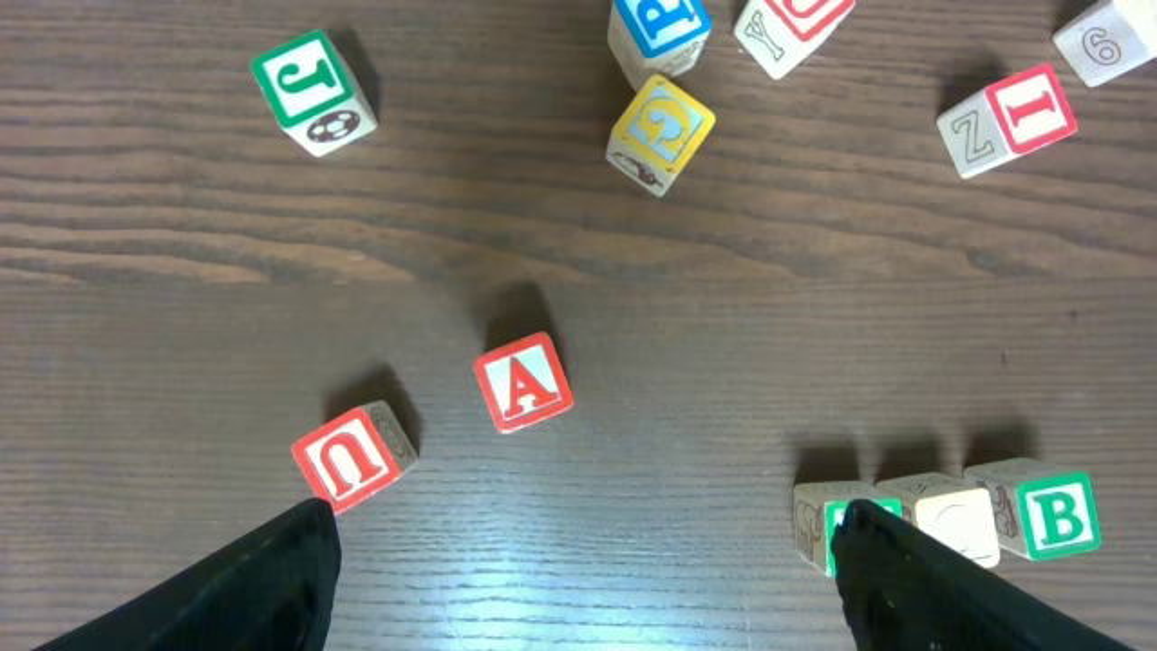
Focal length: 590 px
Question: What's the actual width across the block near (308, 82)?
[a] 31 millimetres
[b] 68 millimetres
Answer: a

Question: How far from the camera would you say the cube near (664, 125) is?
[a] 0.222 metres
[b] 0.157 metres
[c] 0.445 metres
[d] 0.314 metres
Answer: a

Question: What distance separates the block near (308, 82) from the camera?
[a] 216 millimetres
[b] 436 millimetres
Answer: a

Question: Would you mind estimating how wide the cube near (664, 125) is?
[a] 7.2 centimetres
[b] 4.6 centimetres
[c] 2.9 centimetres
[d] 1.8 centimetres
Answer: c

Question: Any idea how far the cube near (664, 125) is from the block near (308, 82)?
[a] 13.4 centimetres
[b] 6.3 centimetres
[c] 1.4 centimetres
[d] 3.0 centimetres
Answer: a

